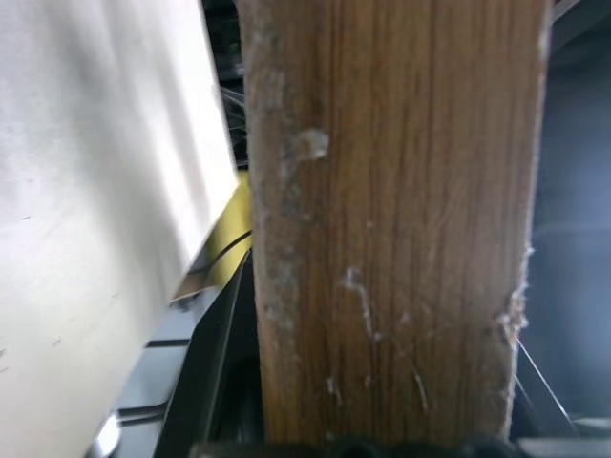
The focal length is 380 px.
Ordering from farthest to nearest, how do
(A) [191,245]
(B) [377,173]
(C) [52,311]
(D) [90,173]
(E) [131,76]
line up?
(A) [191,245] → (E) [131,76] → (D) [90,173] → (C) [52,311] → (B) [377,173]

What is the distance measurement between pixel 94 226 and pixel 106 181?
0.124 feet

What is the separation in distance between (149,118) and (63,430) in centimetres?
26.1

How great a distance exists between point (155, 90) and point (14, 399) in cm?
29.5

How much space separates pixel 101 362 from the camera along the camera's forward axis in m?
0.235

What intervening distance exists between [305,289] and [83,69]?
280 mm

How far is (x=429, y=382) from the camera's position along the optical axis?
59mm

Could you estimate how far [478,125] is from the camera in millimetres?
51

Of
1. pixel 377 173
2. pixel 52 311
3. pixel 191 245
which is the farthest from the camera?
pixel 191 245

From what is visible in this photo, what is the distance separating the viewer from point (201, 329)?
0.075 m

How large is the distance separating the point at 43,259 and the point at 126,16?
24.0 cm

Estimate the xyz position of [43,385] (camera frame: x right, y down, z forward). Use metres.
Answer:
(-0.133, 0.079, 0.189)

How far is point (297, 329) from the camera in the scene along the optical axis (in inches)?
2.30

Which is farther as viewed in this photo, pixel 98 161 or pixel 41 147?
pixel 98 161

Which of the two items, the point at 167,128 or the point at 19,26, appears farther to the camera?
the point at 167,128

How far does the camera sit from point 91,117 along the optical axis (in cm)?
25.9

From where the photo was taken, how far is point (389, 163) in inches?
2.07

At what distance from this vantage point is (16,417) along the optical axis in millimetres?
173

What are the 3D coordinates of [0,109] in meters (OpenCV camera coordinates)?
(-0.152, -0.061, 0.185)

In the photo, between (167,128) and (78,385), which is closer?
(78,385)

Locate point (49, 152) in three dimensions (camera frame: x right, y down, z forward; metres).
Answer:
(-0.148, -0.045, 0.215)

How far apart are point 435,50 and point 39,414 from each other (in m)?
0.232

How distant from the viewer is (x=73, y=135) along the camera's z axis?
23.8 cm
